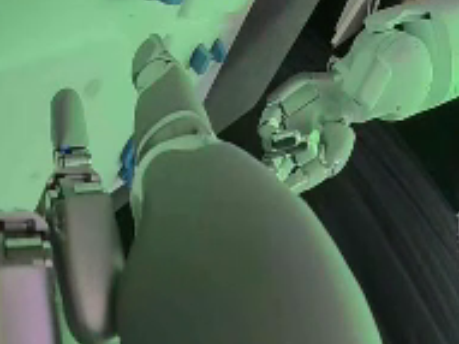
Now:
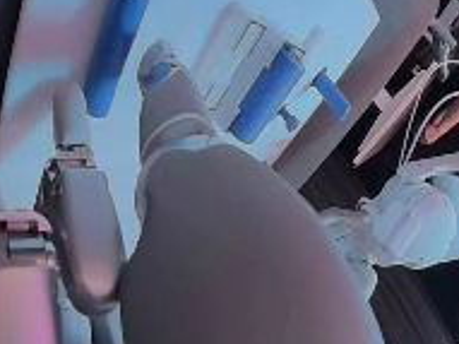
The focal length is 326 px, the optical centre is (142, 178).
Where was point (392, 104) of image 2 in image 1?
out of view
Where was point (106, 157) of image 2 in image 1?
[19, 51]
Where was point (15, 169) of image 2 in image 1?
out of view
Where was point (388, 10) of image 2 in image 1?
out of view
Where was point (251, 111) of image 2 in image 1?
out of view
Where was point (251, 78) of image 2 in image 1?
out of view
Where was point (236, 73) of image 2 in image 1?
out of view
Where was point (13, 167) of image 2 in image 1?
out of view
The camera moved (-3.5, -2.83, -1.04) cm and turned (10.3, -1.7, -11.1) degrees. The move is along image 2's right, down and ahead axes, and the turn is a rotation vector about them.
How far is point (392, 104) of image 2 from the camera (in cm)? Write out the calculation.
In image 1: out of view, so can't triangulate
Depth: about 139.0 cm
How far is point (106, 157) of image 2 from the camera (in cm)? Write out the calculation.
In image 1: (19, 51)
Lens distortion: too large to triangulate
Depth: about 19.7 cm
